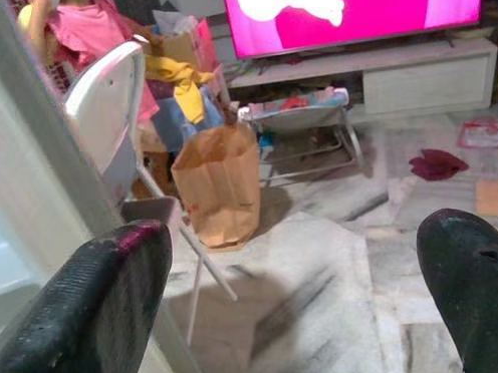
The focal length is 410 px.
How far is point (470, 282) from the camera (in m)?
0.080
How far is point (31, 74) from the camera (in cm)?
36.2
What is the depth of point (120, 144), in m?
0.818
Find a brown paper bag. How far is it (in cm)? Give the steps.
Pixel: (219, 184)
Endpoints: (205, 130), (242, 242)
Size in the image = √((242 - 205)² + (242 - 130)²) = 118 px
Real size ≈ 40.5 cm
Depth = focal length · real size / size in the image = 410 · 40.5 / 118 = 140.7 cm
